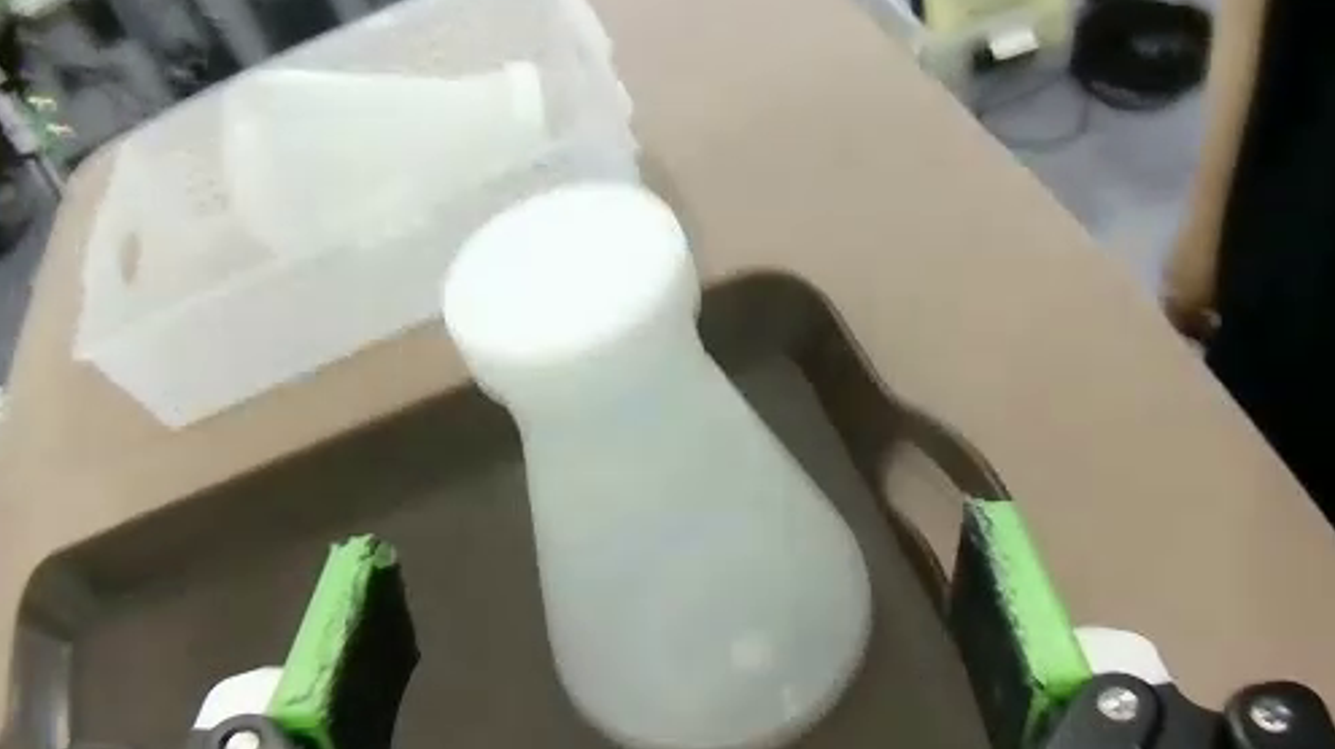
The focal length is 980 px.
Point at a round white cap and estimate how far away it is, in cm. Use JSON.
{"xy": [573, 276], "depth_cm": 18.5}
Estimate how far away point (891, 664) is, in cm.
28.8
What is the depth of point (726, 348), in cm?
38.5
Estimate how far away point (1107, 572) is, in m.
0.292
